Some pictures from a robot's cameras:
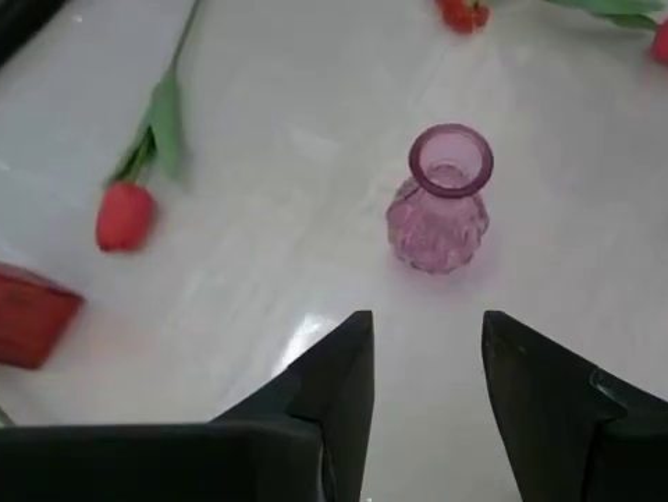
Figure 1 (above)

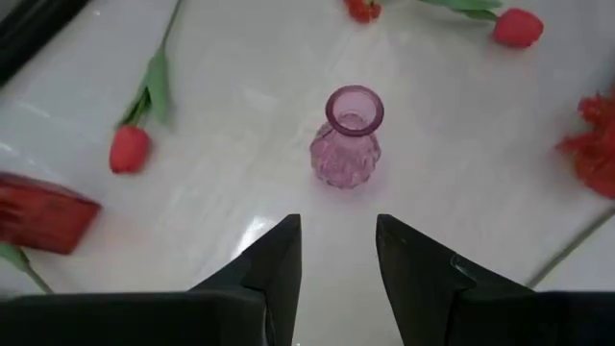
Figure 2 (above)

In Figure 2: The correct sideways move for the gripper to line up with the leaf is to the left.
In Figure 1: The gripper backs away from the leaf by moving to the right.
